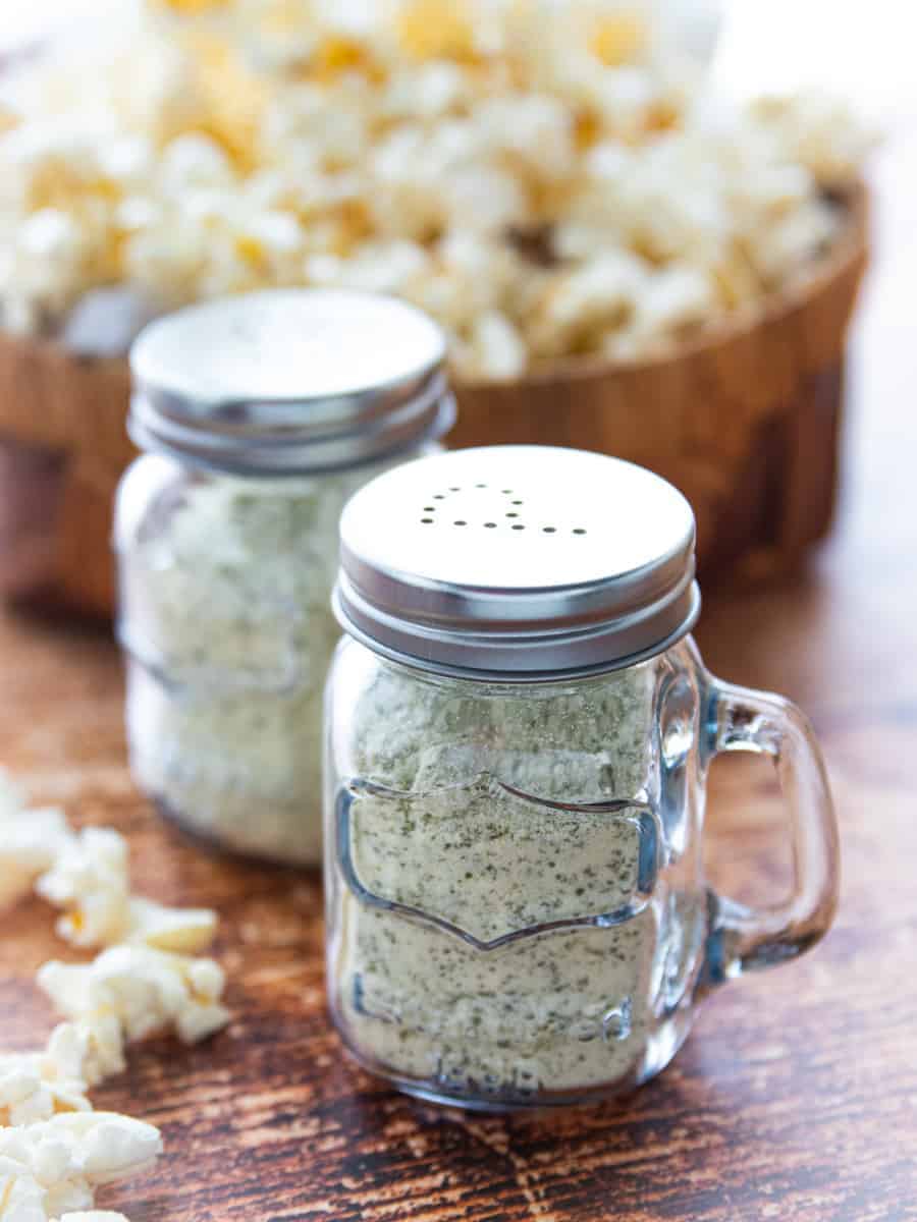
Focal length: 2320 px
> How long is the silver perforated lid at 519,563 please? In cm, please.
5
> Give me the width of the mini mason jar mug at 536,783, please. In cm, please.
7
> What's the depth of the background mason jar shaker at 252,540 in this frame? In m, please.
0.36
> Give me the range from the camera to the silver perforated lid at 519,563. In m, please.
0.30
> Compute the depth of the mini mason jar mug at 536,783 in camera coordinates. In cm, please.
30
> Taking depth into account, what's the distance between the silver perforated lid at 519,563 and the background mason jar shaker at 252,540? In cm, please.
7
